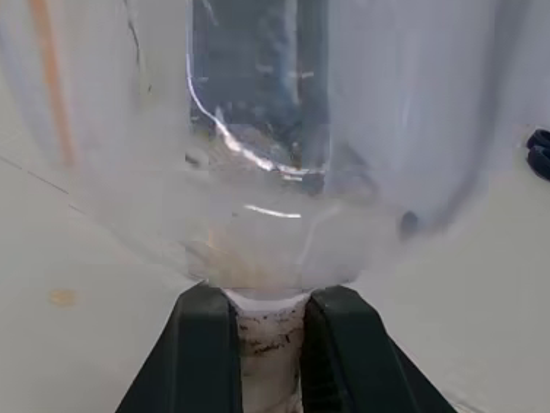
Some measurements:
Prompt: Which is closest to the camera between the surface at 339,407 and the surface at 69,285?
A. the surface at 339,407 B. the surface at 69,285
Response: A

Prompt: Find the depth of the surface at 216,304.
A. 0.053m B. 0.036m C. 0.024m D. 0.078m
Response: D

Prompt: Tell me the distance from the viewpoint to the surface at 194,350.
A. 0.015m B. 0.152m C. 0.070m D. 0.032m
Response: C

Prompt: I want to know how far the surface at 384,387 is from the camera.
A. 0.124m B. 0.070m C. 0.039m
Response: B

